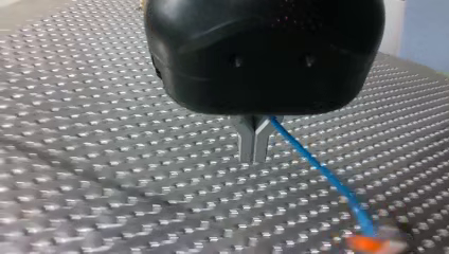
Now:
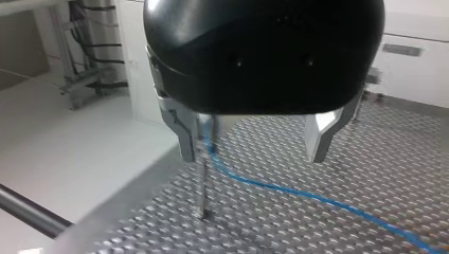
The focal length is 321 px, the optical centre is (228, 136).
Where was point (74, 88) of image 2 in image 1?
out of view
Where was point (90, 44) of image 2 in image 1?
out of view
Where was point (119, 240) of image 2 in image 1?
out of view
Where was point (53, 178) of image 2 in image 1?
out of view
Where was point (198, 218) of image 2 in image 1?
out of view
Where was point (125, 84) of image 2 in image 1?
out of view
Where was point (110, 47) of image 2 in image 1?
out of view
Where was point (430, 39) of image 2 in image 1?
out of view
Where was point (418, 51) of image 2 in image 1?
out of view
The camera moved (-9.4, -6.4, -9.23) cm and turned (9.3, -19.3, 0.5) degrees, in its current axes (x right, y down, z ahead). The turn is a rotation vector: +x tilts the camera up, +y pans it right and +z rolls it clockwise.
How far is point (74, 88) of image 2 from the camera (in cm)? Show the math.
In image 1: out of view, so can't triangulate
Depth by eye ≈ 195.7 cm
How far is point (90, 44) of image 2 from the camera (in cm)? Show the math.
In image 1: out of view, so can't triangulate
Depth by eye ≈ 200.9 cm
